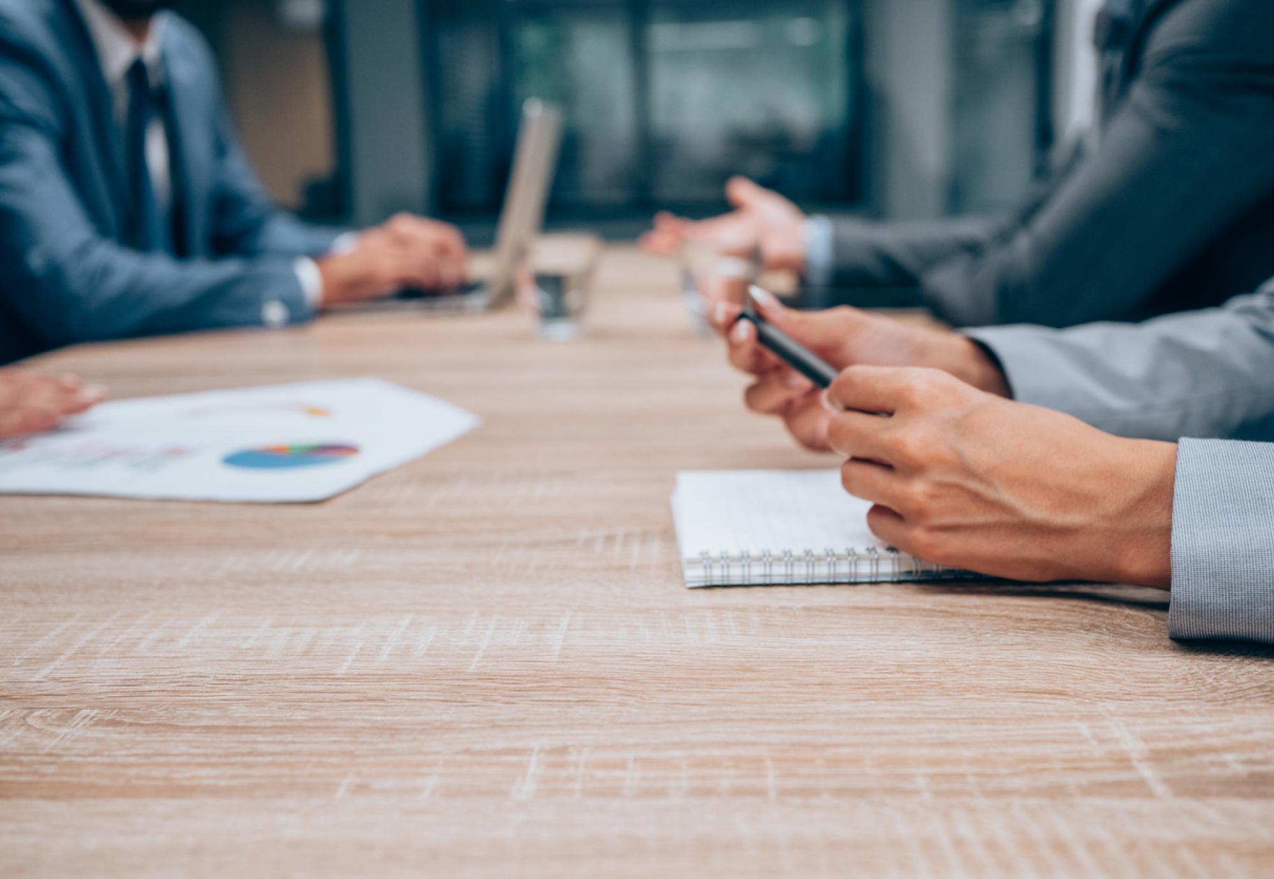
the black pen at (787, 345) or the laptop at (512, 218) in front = black pen
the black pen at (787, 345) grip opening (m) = 0.012
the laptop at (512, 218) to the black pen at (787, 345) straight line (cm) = 77.5
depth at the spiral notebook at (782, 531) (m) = 0.604
